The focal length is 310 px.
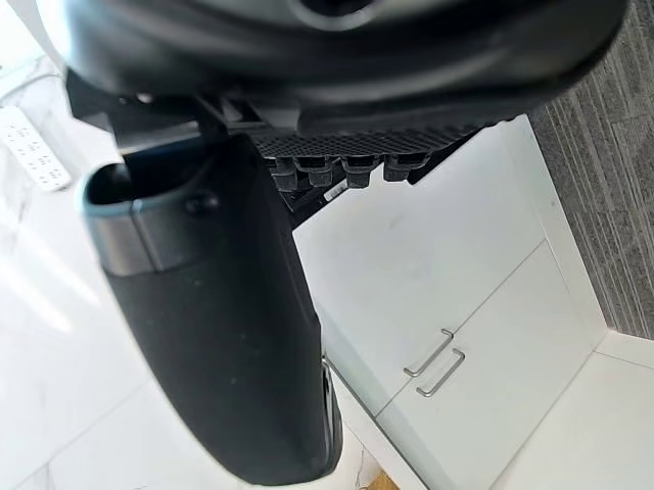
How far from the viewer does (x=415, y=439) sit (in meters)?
0.626

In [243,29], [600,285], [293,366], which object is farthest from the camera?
[600,285]

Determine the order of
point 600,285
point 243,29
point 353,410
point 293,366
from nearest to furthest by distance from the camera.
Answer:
point 243,29
point 293,366
point 353,410
point 600,285

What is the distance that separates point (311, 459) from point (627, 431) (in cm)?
103.1

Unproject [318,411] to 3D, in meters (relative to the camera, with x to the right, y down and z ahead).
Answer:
(-0.004, 0.041, 0.079)

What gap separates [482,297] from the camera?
2.321 feet

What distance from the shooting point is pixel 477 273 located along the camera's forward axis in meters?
0.699

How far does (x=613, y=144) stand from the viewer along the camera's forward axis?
0.666m

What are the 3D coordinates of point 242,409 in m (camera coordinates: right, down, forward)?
(-0.019, 0.033, 0.064)

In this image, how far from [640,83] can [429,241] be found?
1.597 feet

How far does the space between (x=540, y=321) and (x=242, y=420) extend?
3.043 ft

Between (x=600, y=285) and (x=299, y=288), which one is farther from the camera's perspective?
(x=600, y=285)

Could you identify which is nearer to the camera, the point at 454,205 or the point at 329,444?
the point at 329,444

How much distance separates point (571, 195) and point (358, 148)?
3.069 ft

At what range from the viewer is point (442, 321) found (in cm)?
65.6

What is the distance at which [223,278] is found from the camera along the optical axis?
0.167ft

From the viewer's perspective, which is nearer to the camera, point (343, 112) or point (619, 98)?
point (343, 112)

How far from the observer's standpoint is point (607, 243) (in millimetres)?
803

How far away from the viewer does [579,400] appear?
845 millimetres

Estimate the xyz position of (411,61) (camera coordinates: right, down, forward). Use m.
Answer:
(0.011, -0.026, 0.042)

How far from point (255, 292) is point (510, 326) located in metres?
0.839

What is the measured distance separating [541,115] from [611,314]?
63.2cm

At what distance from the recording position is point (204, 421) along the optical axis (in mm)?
64
